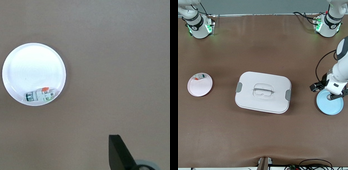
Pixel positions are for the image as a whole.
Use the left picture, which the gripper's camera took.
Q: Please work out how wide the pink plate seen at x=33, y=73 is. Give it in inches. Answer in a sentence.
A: My estimate is 7.3 inches.
